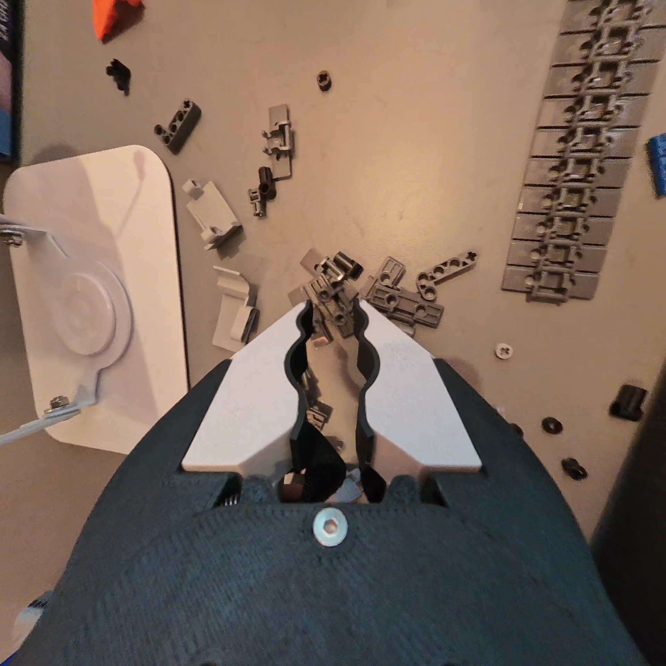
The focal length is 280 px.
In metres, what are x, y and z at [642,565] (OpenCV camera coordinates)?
(0.138, 0.104, 0.124)

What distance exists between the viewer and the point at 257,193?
0.535ft

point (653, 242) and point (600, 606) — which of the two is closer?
point (600, 606)

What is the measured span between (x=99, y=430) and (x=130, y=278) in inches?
5.25

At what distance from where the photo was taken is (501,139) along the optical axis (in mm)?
133

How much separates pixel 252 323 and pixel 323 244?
6.8 centimetres

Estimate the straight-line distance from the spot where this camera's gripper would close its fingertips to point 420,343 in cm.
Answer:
5.3

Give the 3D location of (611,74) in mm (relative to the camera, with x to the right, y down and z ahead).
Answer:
(119, -110, 119)

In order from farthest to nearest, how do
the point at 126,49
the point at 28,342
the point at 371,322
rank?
1. the point at 28,342
2. the point at 126,49
3. the point at 371,322

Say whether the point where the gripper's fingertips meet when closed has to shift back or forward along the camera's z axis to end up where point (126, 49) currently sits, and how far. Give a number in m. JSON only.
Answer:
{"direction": "forward", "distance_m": 0.030}

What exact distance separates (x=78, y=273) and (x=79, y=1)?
179 mm

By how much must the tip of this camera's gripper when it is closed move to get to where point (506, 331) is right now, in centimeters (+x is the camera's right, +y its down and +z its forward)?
(8.9, 1.5, -0.9)

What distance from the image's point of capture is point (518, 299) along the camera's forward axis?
0.459 feet

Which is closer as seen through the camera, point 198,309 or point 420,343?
point 420,343

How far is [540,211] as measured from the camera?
0.132 meters

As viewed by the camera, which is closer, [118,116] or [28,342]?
[118,116]

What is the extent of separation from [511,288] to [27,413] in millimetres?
406

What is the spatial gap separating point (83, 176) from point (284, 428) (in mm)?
254

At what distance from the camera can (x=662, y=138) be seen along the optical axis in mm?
115

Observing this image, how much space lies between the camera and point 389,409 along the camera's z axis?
0.076 metres

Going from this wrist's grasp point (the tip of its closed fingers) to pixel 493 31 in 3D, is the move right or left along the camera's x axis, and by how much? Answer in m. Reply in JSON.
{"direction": "right", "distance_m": 0.074}

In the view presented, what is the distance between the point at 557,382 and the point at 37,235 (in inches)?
14.20

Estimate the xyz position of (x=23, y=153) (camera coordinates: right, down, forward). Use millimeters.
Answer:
(-243, -141, 219)

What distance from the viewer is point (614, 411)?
13.1 centimetres

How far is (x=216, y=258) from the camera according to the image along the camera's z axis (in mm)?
185

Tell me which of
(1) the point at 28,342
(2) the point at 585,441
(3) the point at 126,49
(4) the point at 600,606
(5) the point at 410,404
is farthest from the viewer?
(1) the point at 28,342

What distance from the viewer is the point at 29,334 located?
0.240 metres
